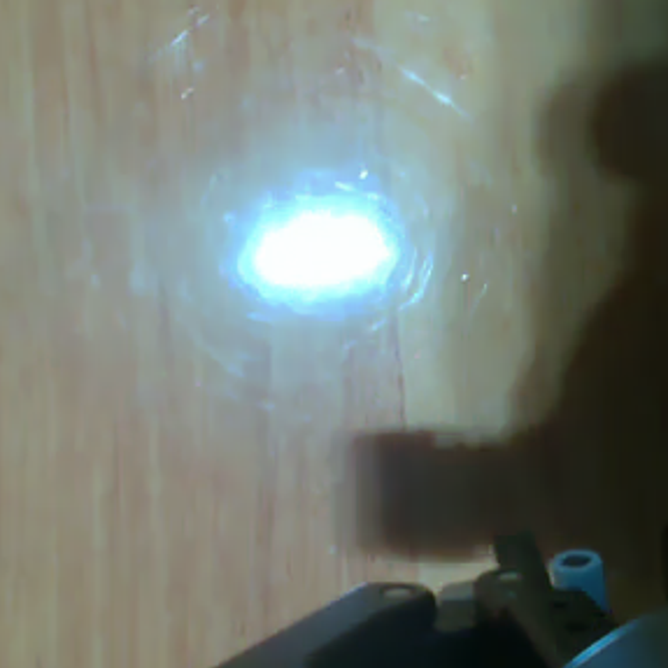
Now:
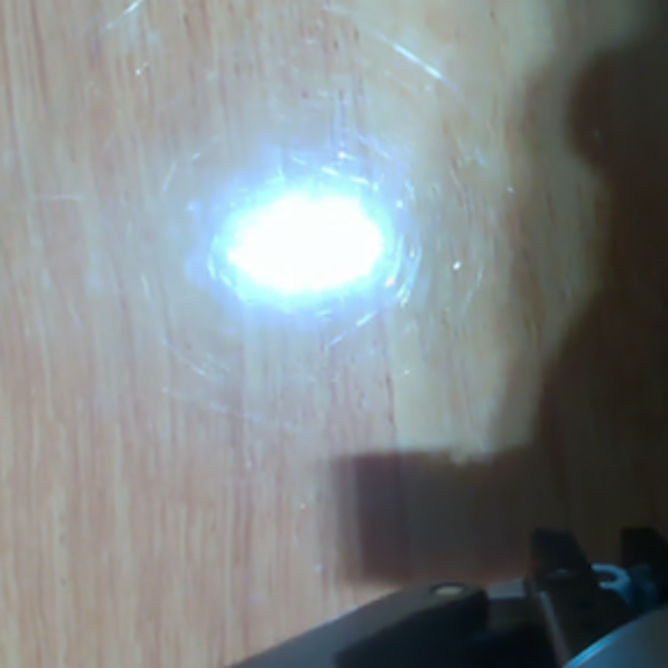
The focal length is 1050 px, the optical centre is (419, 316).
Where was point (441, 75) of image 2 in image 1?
[453, 104]
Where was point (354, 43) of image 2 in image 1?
[377, 74]
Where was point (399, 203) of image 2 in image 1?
[413, 218]
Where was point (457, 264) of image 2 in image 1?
[465, 275]
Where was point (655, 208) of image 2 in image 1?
[645, 228]
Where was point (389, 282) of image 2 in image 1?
[403, 290]
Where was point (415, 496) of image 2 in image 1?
[423, 486]
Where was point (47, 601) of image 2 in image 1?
[86, 574]
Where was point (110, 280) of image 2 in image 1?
[152, 283]
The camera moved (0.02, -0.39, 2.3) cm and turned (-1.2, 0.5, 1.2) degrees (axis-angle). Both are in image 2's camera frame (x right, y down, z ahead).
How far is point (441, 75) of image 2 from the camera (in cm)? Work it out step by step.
Same point in image 1: (453, 104)
Lens distortion: small
Corrected for the turn = (453, 104) rotated by (1.2, -0.5, -1.2) degrees = (439, 80)
Parallax in y = 80 - 75 = 5 px, too small to triangulate
Depth by eye ~ 21.7 cm
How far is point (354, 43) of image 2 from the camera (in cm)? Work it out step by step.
Same point in image 1: (377, 74)
Lens distortion: small
Corrected for the turn = (377, 74) rotated by (1.2, -0.5, -1.2) degrees = (362, 52)
Parallax in y = 52 - 43 = 9 px, too small to triangulate
Depth by eye ~ 21.6 cm
